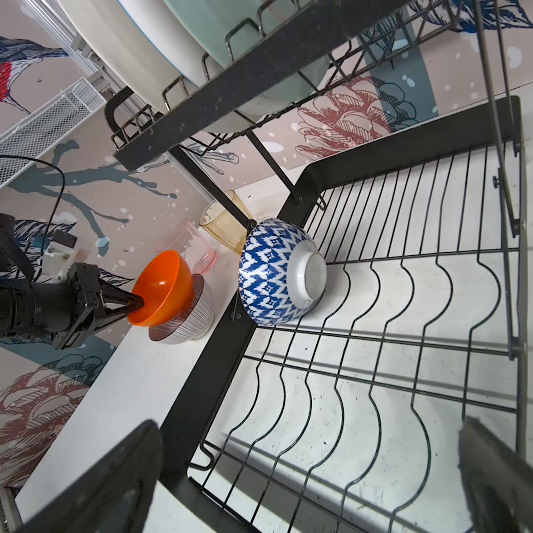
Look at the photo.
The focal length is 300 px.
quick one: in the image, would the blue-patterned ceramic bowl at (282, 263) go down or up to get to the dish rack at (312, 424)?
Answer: Down.
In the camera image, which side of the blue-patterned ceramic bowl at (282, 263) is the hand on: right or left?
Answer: Right.
